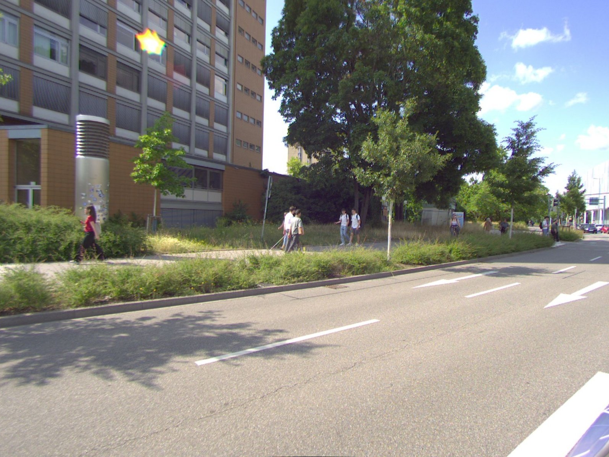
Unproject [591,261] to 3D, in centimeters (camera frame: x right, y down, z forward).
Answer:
(1161, 126, 1505)

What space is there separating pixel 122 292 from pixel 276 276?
3.35 metres

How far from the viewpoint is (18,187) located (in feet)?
60.4

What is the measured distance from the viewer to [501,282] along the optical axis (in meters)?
9.78

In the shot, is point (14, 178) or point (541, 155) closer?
point (14, 178)

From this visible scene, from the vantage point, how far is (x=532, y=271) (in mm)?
11751

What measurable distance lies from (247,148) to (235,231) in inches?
1415

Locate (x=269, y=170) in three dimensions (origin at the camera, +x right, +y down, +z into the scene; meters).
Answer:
(-3.28, -5.26, 35.44)

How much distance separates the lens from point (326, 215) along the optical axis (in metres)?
35.9

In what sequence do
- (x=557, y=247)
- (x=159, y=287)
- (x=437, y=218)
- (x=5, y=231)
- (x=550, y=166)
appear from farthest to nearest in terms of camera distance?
(x=437, y=218), (x=557, y=247), (x=550, y=166), (x=5, y=231), (x=159, y=287)

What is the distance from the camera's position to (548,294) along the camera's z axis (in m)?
8.04

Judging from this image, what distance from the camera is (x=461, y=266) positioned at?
13321mm

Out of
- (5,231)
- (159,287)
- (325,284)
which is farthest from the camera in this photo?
(5,231)

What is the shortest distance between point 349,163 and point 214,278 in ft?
54.6

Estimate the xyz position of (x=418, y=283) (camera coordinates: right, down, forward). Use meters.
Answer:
(2.89, 1.34, 9.57)

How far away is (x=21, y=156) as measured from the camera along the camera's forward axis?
18789mm

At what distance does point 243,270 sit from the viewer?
8.57m

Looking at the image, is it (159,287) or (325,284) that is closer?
(159,287)

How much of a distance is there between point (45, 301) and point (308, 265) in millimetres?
5316

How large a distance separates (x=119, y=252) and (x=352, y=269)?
723cm

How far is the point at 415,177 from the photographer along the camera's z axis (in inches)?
490

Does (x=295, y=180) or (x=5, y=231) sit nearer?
(x=5, y=231)

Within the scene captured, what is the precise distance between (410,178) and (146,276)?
28.2 ft
